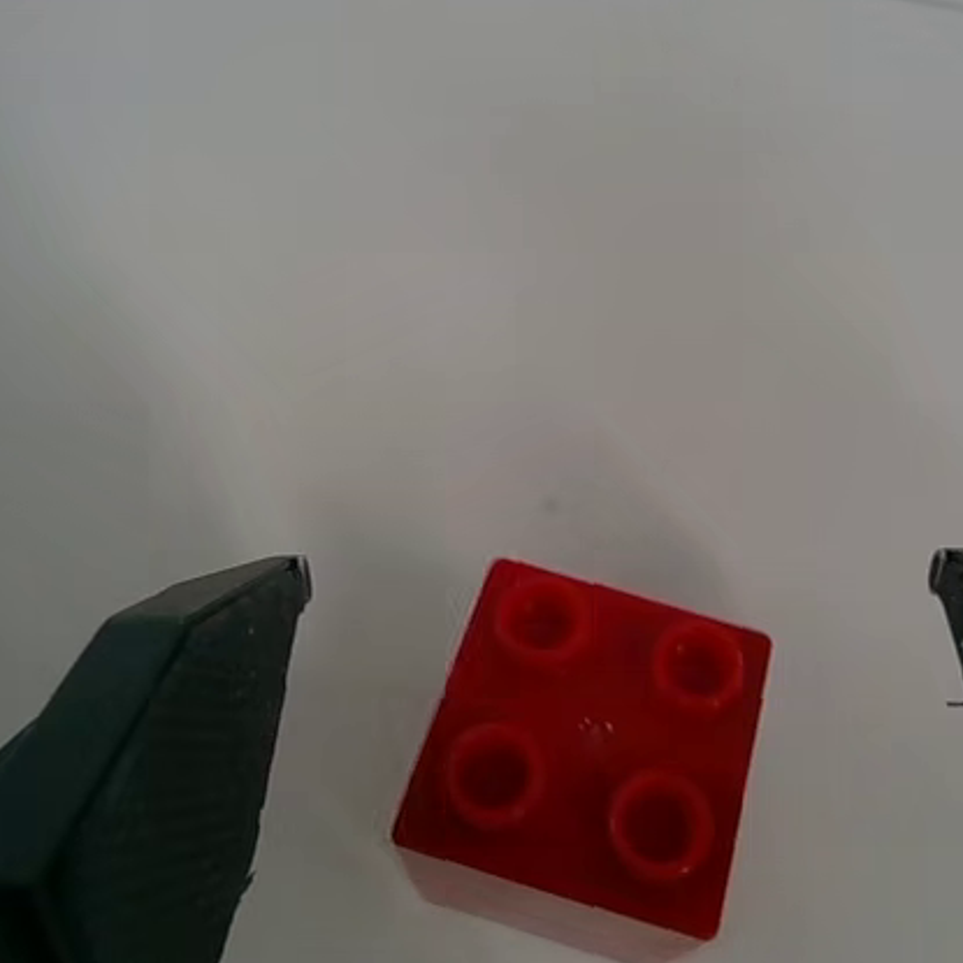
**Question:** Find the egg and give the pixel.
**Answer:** egg not visible

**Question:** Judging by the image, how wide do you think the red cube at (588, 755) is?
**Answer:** 1.3 inches

